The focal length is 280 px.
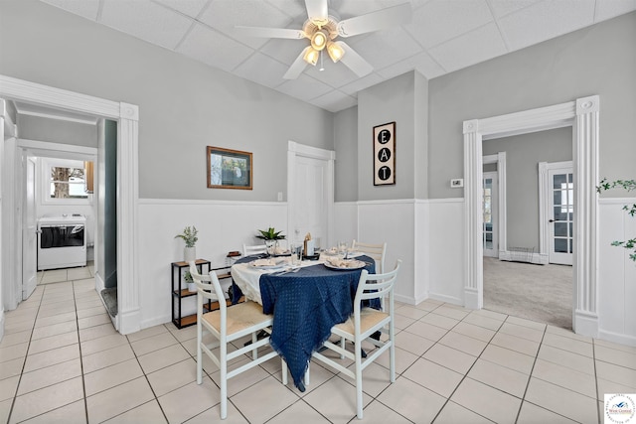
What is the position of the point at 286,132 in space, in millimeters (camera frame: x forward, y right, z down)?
(4125, -468, -1189)

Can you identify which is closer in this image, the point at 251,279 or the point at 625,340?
the point at 251,279

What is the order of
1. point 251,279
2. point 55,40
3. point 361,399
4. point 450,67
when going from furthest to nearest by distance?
point 450,67, point 55,40, point 251,279, point 361,399

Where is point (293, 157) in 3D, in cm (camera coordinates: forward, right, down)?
(419, -37, -83)

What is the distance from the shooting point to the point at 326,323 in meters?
1.84

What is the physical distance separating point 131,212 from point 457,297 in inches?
152

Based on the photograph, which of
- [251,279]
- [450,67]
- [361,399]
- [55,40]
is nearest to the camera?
[361,399]

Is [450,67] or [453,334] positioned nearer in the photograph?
[453,334]

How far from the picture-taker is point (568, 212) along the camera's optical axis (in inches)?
232

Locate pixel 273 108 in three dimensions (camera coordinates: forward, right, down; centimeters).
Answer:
(395, -63, -148)

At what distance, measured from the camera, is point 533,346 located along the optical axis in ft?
8.16

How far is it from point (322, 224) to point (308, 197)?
0.55 m

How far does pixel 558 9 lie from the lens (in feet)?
8.01

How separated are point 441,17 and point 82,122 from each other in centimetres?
512

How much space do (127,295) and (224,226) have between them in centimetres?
119

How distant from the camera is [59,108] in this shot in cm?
247

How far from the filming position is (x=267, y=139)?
12.7 feet

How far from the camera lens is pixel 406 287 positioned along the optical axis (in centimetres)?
359

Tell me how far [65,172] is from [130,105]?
16.3ft

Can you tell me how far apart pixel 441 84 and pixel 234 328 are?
3.75 metres

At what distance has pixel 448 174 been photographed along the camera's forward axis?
3584 millimetres

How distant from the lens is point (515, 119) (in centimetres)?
307

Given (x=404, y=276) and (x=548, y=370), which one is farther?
(x=404, y=276)
